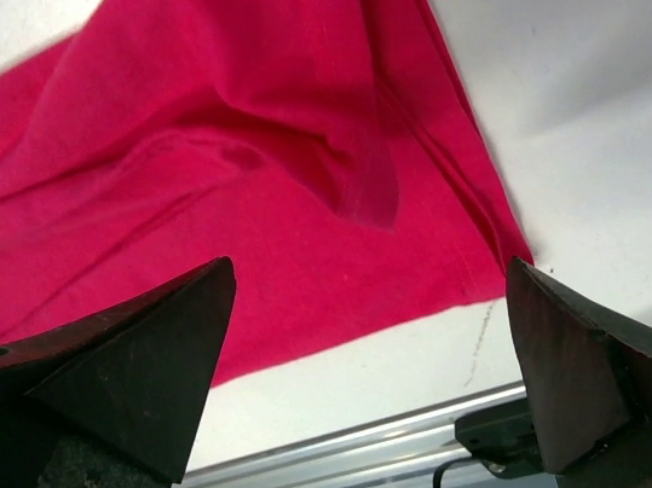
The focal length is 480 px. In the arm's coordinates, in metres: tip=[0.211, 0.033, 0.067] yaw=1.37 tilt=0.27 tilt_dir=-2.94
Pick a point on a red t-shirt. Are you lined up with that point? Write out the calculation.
Red t-shirt: at (231, 106)
Going straight down, the gripper lands at: (385, 190)
Offset right in the picture ≈ -0.057 m
Offset up in the picture ≈ 0.031 m
Picture right, in the arm's axes = (cos(yaw), sin(yaw)) = (cos(1.37), sin(1.37)) = (0.199, 0.980)
Picture up, in the arm's axes = (-sin(yaw), cos(yaw)) = (-0.980, 0.199)
Move = offset right × picture right + offset up × picture up = -0.057 × (0.199, 0.980) + 0.031 × (-0.980, 0.199) = (-0.042, -0.050) m
New position = tip + move = (0.211, 0.033) + (-0.042, -0.050) = (0.169, -0.017) m
Distance to move = √((-0.042)² + (-0.050)²) = 0.065 m
Lined up (within 0.02 m)? 0.065 ≥ 0.02, so no
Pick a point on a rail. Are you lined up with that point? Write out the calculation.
Rail: at (350, 445)
Going straight down, the gripper lands at: (385, 190)
Offset right in the picture ≈ -0.027 m
Offset up in the picture ≈ -0.226 m
Picture right, in the arm's axes = (cos(yaw), sin(yaw)) = (cos(1.37), sin(1.37)) = (0.199, 0.980)
Picture up, in the arm's axes = (-sin(yaw), cos(yaw)) = (-0.980, 0.199)
Move = offset right × picture right + offset up × picture up = -0.027 × (0.199, 0.980) + (-0.226) × (-0.980, 0.199) = (0.216, -0.071) m
New position = tip + move = (0.211, 0.033) + (0.216, -0.071) = (0.427, -0.038) m
Distance to move = √(0.216² + (-0.071)²) = 0.227 m
Lined up (within 0.02 m)? 0.227 ≥ 0.02, so no
